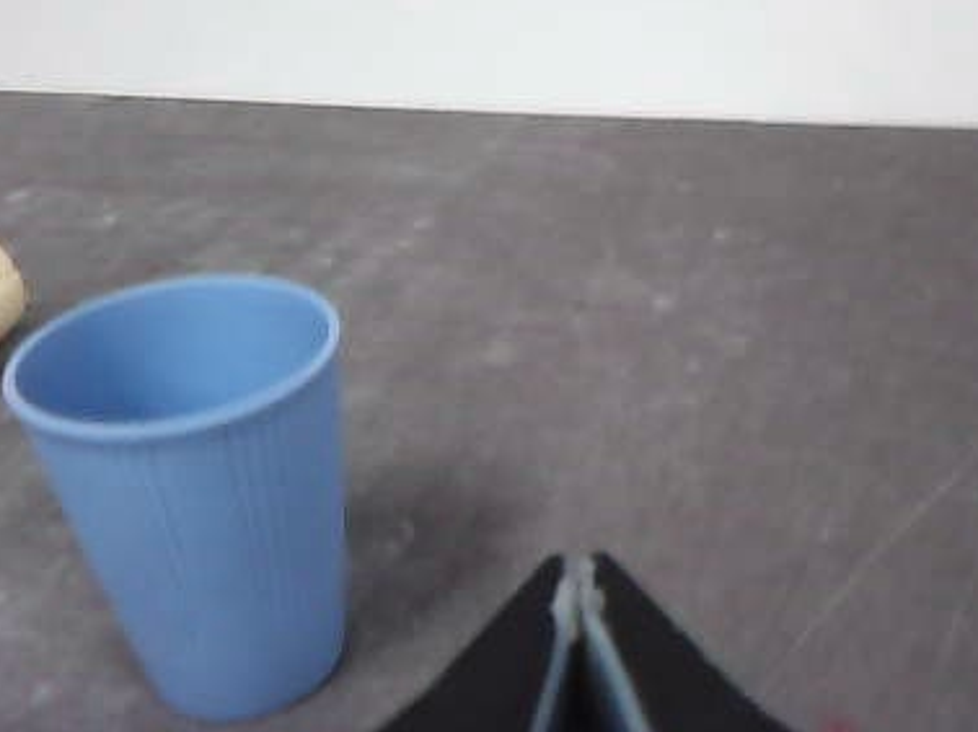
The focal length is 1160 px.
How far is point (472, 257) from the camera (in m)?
0.597
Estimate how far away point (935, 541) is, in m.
0.383
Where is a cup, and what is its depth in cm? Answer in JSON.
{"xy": [153, 386], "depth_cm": 32.9}
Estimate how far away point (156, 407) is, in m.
0.331
